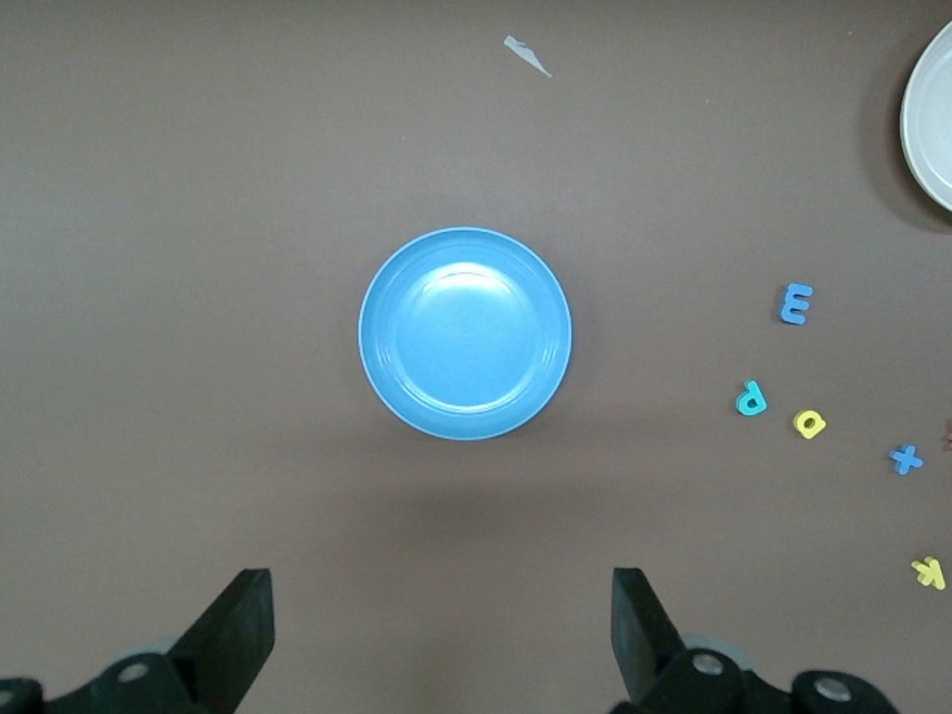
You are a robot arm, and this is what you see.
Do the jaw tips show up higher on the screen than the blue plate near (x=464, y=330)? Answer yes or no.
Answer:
no
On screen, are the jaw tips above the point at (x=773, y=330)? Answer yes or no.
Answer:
no
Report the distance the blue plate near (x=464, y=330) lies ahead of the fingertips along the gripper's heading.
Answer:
about 39.3 cm
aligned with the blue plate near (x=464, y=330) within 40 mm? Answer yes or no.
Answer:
no
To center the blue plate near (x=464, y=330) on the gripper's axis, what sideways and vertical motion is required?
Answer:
left 0.5 cm; up 5.9 cm
